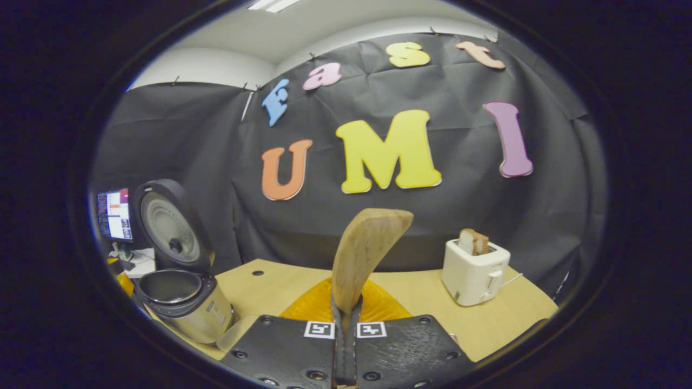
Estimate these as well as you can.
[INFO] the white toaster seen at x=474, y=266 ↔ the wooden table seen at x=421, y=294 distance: 21 cm.
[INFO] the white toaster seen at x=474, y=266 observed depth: 30 cm.
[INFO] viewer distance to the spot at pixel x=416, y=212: 57 cm.
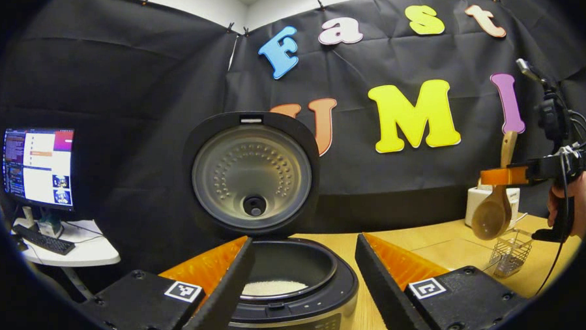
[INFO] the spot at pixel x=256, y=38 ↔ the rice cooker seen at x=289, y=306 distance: 131 cm.
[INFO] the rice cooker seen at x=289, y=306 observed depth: 17 cm.
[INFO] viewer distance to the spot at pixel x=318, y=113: 83 cm.
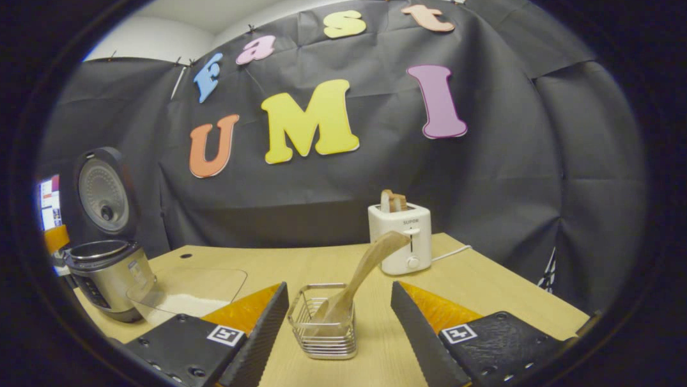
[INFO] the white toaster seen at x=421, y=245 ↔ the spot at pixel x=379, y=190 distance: 29 cm.
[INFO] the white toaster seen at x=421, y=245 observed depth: 44 cm.
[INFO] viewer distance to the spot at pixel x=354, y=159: 69 cm.
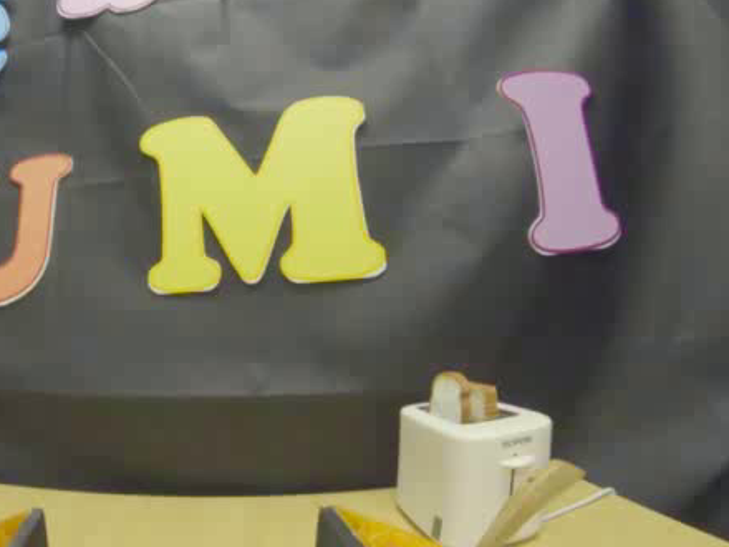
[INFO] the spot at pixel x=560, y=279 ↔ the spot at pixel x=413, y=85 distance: 40 cm.
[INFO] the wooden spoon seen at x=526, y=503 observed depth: 28 cm.
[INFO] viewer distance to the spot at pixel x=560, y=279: 78 cm.
